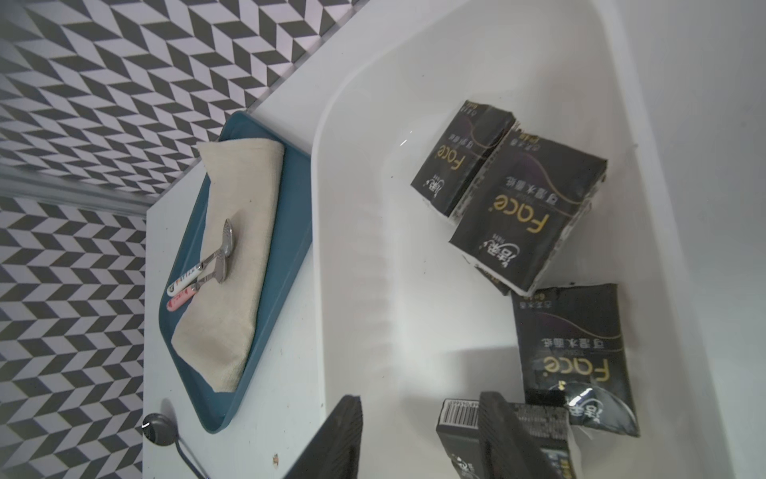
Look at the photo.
The jaws are nearer to one of the packet at (567, 320) and the beige cloth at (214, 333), namely the packet.
The approach-axis offset between the TCP and the blue tray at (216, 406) is 0.142 meters.
From the wrist cam's viewpoint, getting the tool on the blue tray means going down.
The lateral correction needed for the blue tray is to the left.
